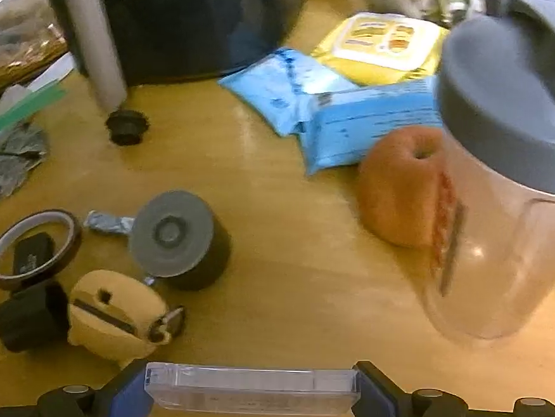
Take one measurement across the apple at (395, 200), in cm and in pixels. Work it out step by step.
True size: about 7.4 cm
Endpoints: (390, 242), (404, 127)
Size in pixels = sqrt((404 - 390)^2 + (242 - 127)^2) = 116 px
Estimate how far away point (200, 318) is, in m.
0.307
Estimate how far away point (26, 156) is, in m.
0.431
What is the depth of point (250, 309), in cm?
30.5
